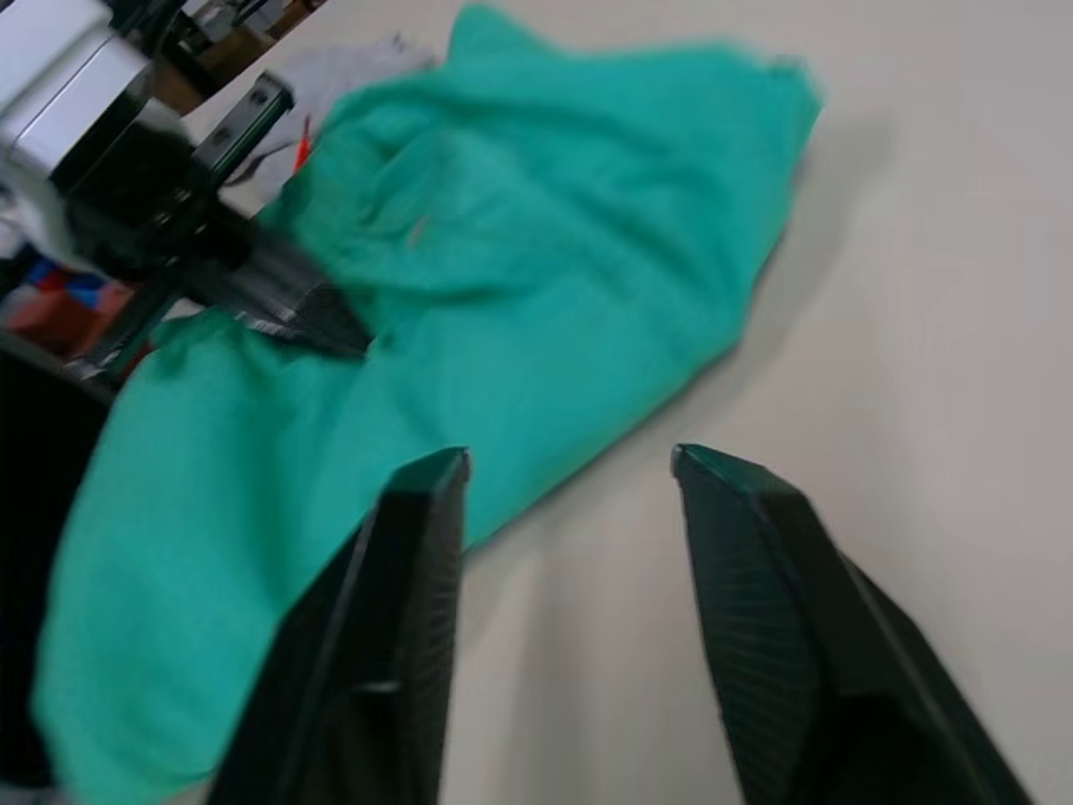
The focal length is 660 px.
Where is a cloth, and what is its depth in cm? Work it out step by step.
Location: (545, 222)
Endpoints: (46, 625), (744, 53)
Size in the image = sqrt((744 - 46)^2 + (625 - 53)^2) = 902 px
True size: about 22.2 cm
Distance = focal length * true size / size in the image = 660 * 22.2 / 902 = 16.2 cm
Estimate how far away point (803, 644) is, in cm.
6.1
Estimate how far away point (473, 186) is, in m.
0.192
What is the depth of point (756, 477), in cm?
8.4
